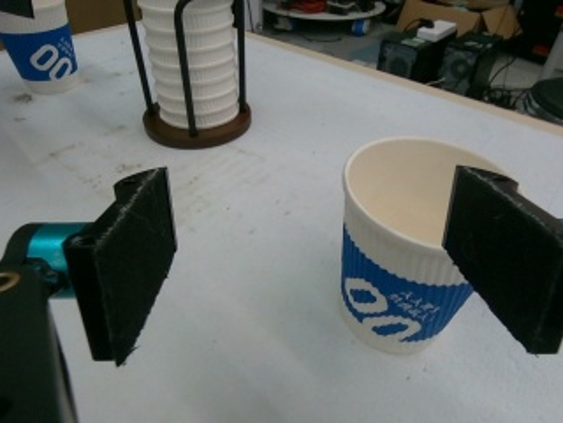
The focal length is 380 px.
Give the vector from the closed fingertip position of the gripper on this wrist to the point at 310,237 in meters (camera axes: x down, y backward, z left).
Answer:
(0.011, -0.155, -0.012)

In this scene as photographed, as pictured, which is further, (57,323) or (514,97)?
(514,97)

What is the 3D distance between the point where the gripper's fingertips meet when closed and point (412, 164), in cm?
10.9

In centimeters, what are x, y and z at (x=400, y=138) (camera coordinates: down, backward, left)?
(-3.6, -19.1, -5.9)

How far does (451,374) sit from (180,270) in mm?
164

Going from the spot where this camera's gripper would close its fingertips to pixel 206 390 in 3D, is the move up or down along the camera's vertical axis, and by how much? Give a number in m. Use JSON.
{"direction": "down", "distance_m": 0.081}

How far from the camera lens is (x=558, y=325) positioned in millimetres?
71

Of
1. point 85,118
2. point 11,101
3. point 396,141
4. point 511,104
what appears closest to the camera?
point 396,141

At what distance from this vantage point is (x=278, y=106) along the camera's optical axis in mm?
422

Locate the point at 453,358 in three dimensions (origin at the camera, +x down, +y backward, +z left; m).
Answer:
(0.077, -0.200, -0.090)

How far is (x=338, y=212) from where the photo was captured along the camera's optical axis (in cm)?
28.8

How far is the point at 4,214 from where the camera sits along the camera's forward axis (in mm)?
279

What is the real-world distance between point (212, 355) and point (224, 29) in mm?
256

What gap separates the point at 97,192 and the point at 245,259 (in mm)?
139

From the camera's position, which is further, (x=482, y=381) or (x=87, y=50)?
(x=87, y=50)

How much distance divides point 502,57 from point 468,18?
33.3 centimetres

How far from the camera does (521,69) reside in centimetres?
224.6

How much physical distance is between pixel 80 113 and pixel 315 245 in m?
0.303

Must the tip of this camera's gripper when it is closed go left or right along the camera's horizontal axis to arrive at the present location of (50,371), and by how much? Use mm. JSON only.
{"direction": "left", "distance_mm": 38}

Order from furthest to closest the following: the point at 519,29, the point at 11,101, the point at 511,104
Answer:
the point at 519,29 > the point at 511,104 > the point at 11,101

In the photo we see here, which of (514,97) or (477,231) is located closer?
(477,231)

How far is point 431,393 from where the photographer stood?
0.611ft

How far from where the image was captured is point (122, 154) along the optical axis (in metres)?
0.344

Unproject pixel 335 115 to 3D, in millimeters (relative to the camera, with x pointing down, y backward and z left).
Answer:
(-102, -407, -57)

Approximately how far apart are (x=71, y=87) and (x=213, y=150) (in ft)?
0.761

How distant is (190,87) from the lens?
31.8 cm

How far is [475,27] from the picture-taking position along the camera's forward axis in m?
2.165
